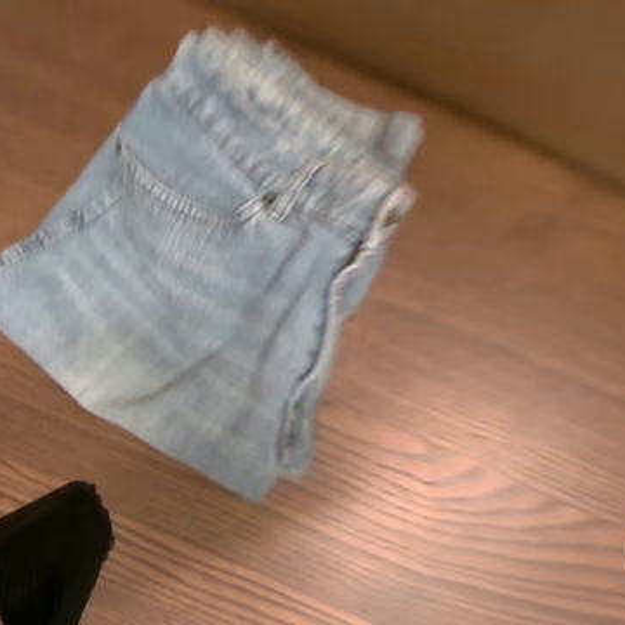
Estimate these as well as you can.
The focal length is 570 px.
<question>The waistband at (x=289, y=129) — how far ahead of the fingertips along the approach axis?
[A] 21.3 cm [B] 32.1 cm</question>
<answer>B</answer>
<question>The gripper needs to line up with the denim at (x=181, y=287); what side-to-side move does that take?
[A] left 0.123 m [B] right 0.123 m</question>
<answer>A</answer>
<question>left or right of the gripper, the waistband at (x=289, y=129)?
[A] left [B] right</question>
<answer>A</answer>
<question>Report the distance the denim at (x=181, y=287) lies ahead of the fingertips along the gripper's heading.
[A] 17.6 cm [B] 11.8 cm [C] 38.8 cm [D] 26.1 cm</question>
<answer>D</answer>
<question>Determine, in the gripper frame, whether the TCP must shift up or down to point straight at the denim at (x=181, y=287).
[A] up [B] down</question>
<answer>B</answer>
